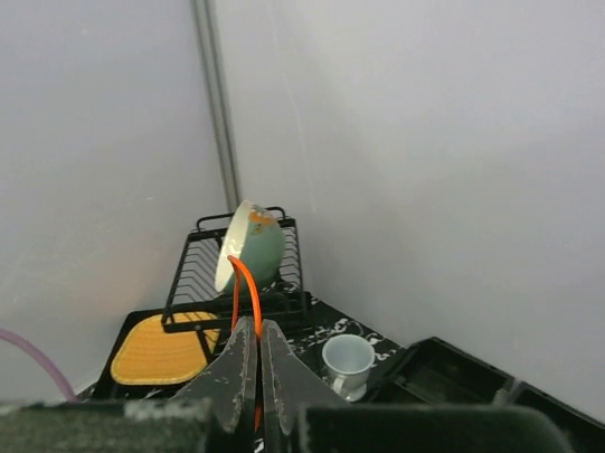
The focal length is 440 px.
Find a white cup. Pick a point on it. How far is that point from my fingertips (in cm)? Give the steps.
Where the fingertips would meet: pixel (258, 330), depth ≈ 14.9 cm
White cup: pixel (347, 352), depth ≈ 76.4 cm
Ahead = object depth - fingertip depth = 76.4 - 14.9 = 61.5 cm
Right of the fingertips ≈ 14.7 cm
Down from the fingertips ≈ 11.9 cm
Distance = sqrt(ahead^2 + right^2 + down^2) = sqrt(61.5^2 + 14.7^2 + 11.9^2) = 64.3 cm
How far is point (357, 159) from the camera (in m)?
0.702
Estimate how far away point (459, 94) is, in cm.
53.6
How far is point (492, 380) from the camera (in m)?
0.709
